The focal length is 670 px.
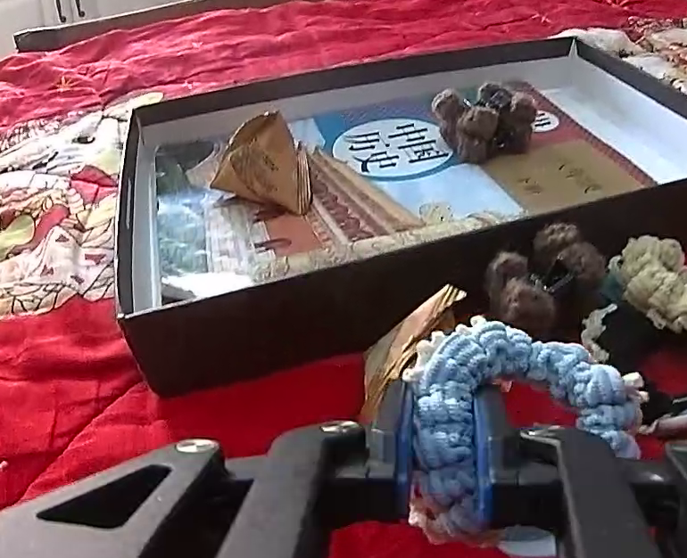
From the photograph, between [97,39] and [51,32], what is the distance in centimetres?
20.6

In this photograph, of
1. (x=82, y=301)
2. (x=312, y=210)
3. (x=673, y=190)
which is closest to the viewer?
(x=673, y=190)

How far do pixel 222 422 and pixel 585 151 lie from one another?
0.259 metres

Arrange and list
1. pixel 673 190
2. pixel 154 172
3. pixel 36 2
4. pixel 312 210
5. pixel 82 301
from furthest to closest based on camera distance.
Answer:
pixel 36 2 → pixel 154 172 → pixel 312 210 → pixel 82 301 → pixel 673 190

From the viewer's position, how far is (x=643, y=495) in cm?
8.3

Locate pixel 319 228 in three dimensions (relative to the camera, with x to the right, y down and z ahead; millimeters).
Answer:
(-12, -25, 327)

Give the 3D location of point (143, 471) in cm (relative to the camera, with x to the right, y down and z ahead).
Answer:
(-2.9, 2.7, 8.9)

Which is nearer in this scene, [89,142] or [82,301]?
[82,301]

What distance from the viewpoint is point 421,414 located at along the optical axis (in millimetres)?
143

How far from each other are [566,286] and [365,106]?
0.797 feet

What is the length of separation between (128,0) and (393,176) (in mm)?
1642

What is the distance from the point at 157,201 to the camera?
1.189 ft

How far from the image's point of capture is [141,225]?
0.327 meters

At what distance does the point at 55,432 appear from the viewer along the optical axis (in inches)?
9.41

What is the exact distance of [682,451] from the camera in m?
0.088

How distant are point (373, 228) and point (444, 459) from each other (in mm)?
197

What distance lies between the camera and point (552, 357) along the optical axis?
15.7 cm

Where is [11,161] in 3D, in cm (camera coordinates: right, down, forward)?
(-25.5, -8.3, 45.4)

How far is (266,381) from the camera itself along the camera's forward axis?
0.835ft

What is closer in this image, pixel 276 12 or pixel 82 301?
pixel 82 301

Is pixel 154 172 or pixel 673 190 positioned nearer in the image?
pixel 673 190

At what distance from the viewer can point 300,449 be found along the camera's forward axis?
9.9 cm
